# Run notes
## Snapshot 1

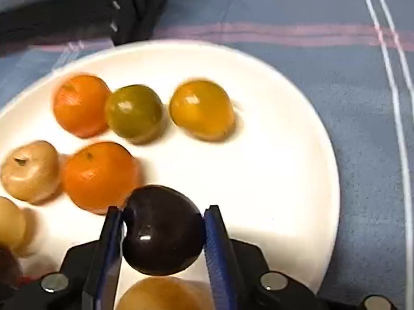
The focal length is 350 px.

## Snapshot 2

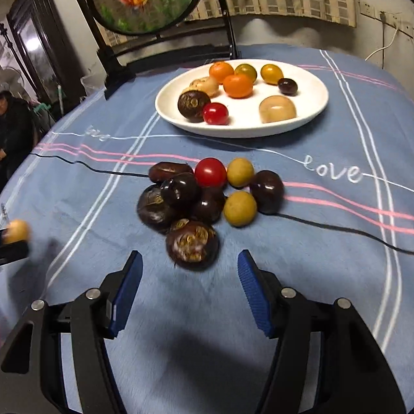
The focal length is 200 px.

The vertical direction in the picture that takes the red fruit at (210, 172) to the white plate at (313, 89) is up.
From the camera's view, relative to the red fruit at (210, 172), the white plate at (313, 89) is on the right.
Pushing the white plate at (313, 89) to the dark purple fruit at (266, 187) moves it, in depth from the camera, closer
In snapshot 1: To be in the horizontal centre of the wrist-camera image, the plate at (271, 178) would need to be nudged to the left.
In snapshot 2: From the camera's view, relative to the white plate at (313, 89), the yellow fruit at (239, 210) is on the left.
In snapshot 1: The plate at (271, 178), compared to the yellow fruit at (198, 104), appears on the right side in the image.
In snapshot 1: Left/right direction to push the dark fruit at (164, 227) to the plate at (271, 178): right.
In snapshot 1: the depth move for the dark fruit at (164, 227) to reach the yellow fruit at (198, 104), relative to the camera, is farther
